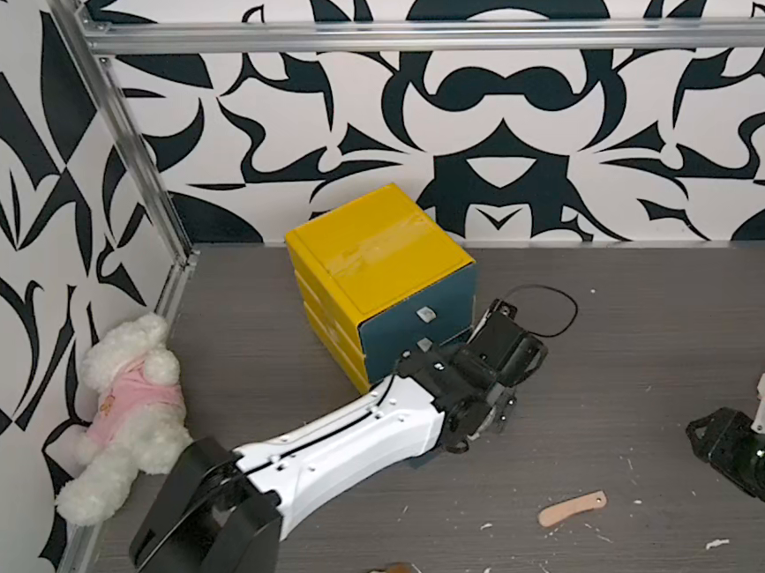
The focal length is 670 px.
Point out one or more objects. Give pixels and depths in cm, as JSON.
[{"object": "yellow drawer cabinet", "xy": [351, 269], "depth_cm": 85.7}, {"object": "white plush dog pink shirt", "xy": [139, 420], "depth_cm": 89.1}]
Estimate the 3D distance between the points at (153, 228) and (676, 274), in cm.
94.3
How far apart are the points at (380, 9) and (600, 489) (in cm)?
73.6
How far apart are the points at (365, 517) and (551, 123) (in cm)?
67.0
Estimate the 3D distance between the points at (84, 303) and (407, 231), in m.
0.489
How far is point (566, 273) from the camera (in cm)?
122.5
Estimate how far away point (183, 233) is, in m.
1.232
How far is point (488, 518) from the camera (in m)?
0.911
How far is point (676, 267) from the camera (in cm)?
123.2
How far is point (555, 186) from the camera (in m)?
1.174
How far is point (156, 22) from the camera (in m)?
0.941
